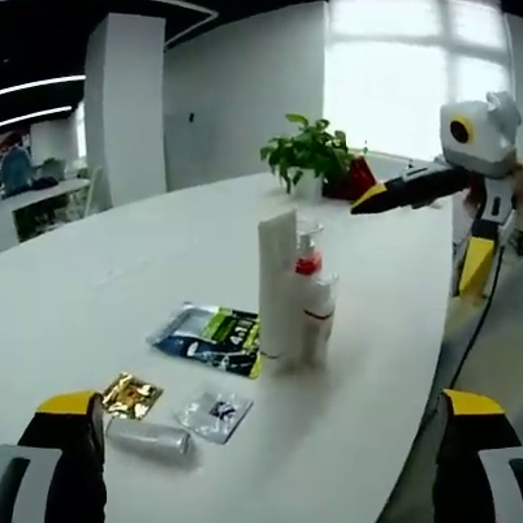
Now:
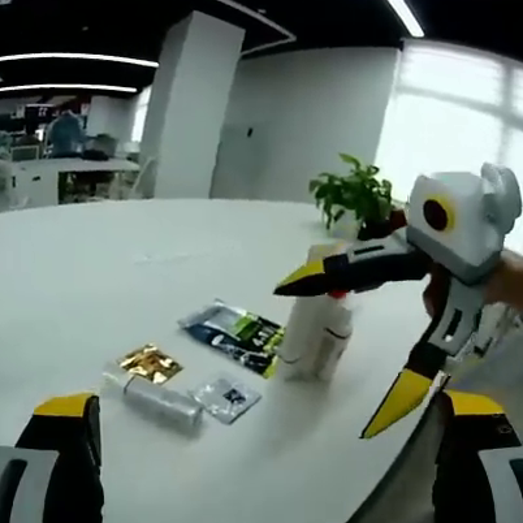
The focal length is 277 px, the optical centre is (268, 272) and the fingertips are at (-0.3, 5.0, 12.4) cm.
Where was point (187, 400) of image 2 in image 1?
[173, 428]
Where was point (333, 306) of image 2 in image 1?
[307, 284]
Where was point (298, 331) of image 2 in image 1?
[275, 321]
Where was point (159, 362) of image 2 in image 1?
[137, 391]
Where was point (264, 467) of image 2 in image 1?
[272, 482]
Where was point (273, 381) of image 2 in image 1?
[262, 381]
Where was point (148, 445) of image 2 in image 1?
[142, 487]
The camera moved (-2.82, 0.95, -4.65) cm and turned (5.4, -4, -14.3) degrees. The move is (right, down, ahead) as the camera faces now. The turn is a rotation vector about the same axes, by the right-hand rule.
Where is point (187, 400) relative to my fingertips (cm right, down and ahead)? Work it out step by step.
Same point in image 1: (173, 428)
Lens distortion: too large to triangulate
Estimated depth ≈ 25.5 cm
Right of the camera ≈ -8.3 cm
Down from the camera ≈ 13.2 cm
Offset = (right, down, depth) - fingertips = (-8.3, 13.2, 25.5) - (-0.3, 5.0, 12.4) = (-8.0, 8.2, 13.1) cm
Would the fingertips close on that exact spot? no
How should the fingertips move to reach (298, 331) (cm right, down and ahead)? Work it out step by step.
Same point in image 1: (275, 321)
Lens distortion: small
With the camera's turn undone = (275, 321) rotated by (-5.4, 4, 14.3) degrees = (279, 351)
Shift in y = 351 - 331 = 20 px
Pixels from centre = 351 - 272 = 79 px
Depth = (focal length × move down - pixels from centre × move ahead) / shift = (277 × 0.95 - 79 × (-4.65)) / 20 = (263.15 - (-367.35)) / 20 = 630.5 / 20 = 31.5 cm
Right of the camera = (x - centre x) × depth / focal length = (298 - 268) × 31.5 / 277 = 3.4 cm
Down from the camera = (y - centre y) × depth / focal length = (331 - 272) × 31.5 / 277 = 6.7 cm
Offset = (right, down, depth) - fingertips = (3.4, 6.7, 31.5) - (-0.3, 5.0, 12.4) = (3.7, 1.7, 19.1) cm
Would the fingertips close on that exact spot? no
